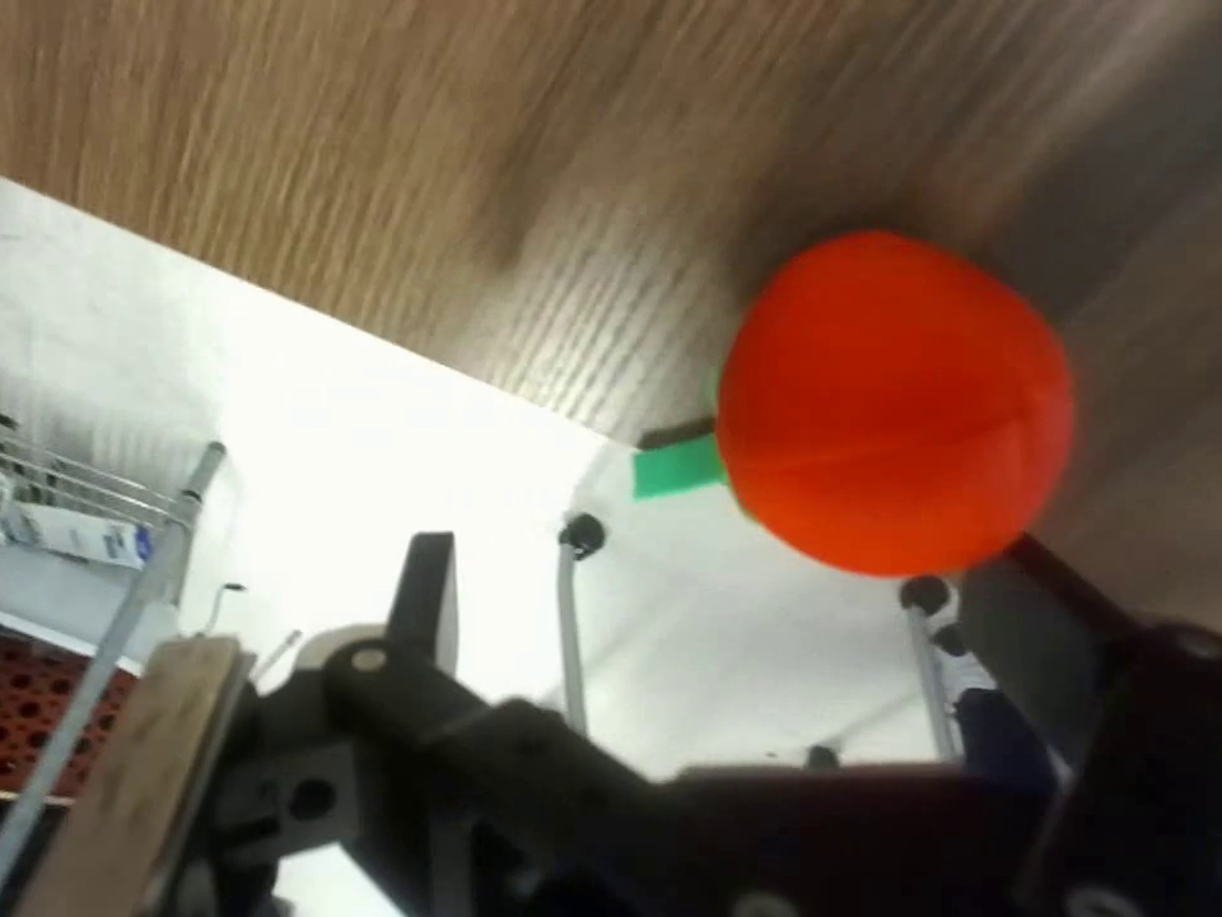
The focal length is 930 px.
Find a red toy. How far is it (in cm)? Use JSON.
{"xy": [892, 405], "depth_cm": 12.5}
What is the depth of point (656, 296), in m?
0.164
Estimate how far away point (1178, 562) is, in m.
0.191
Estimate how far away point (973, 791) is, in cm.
8.9
